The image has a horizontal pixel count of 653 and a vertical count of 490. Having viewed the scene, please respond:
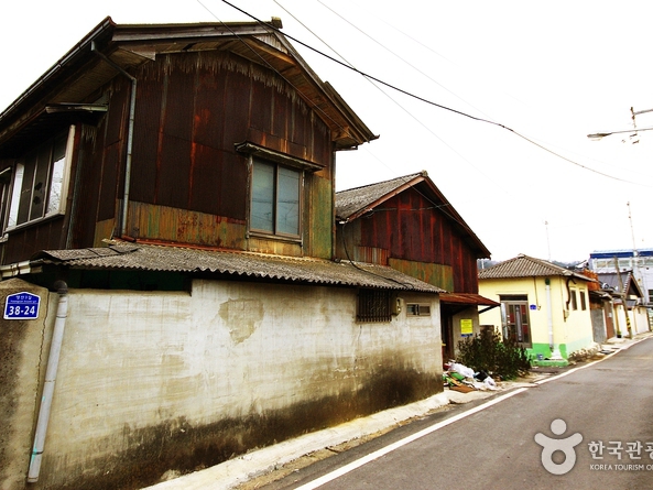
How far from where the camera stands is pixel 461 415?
924 centimetres

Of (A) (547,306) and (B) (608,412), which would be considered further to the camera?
(A) (547,306)

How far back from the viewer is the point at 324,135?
10470 millimetres

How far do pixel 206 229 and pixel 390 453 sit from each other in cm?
506

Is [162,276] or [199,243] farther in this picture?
[199,243]

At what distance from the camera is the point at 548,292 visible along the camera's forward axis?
20738 millimetres

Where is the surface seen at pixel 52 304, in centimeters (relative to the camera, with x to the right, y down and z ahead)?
(-311, 67, 472)

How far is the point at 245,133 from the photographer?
867cm

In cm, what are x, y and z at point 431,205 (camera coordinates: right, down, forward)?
(373, -141, 1464)

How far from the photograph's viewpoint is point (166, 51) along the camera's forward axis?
25.4 ft

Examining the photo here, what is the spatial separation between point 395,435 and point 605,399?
6.72 metres

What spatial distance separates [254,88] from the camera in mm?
9075

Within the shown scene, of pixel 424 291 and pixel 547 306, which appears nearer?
pixel 424 291

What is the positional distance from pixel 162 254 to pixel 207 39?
446cm

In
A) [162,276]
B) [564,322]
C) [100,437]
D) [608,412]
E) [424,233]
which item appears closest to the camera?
[100,437]

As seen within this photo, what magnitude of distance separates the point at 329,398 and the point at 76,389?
4498 millimetres

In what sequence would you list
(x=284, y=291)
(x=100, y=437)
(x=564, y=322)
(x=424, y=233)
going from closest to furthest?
(x=100, y=437) < (x=284, y=291) < (x=424, y=233) < (x=564, y=322)

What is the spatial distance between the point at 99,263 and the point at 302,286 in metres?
3.69

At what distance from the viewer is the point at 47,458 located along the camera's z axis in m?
4.52

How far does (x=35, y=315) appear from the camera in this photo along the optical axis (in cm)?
456

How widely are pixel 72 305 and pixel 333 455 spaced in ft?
14.9

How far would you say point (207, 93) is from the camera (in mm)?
8256

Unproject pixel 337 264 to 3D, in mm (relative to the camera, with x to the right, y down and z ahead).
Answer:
(273, 485, 10115)
